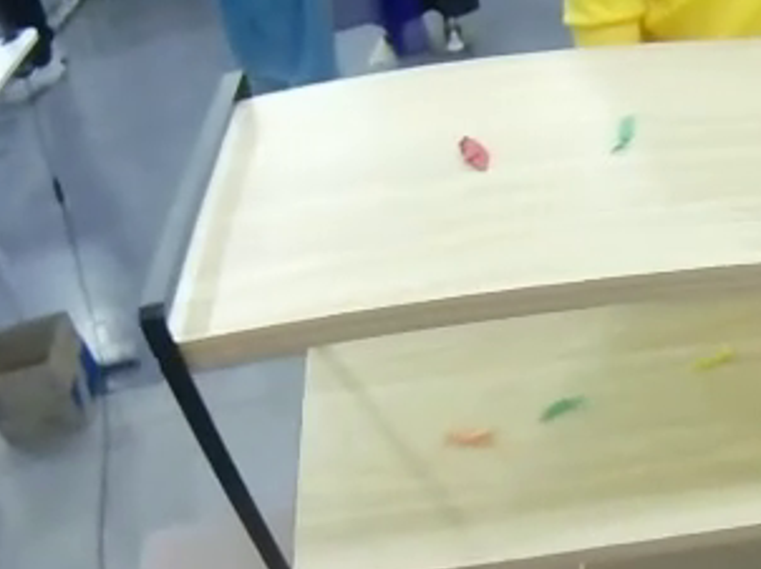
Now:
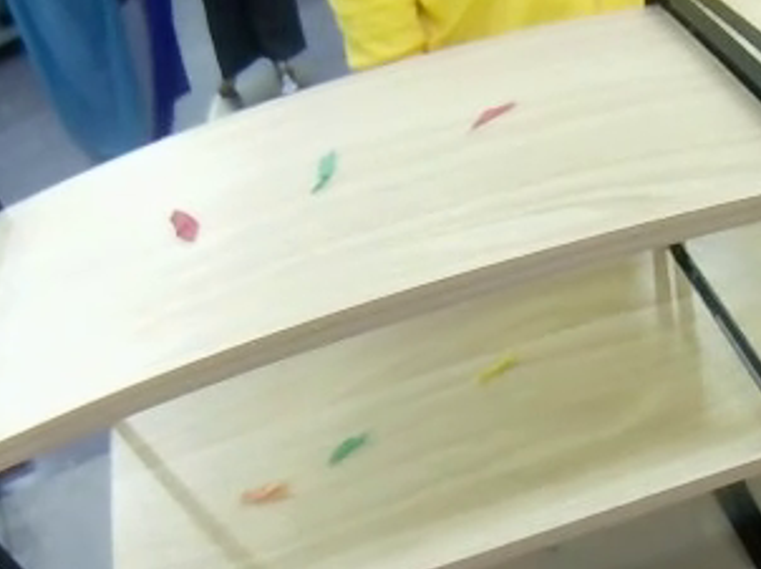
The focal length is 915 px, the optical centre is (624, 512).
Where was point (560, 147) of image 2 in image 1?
out of view
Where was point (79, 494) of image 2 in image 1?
hidden
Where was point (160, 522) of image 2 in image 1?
[352, 445]
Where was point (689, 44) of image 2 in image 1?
out of view
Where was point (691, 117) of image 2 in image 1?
out of view
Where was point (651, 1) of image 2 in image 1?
out of view
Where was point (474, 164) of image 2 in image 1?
out of view
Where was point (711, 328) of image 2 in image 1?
out of view
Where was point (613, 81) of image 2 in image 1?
out of view
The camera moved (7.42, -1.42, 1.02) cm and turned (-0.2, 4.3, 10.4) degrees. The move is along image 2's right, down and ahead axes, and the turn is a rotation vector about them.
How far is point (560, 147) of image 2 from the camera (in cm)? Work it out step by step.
In image 1: out of view, so can't triangulate
Depth ≈ 38.0 cm
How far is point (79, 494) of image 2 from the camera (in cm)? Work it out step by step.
In image 1: hidden, so can't triangulate
Depth ≈ 188.6 cm
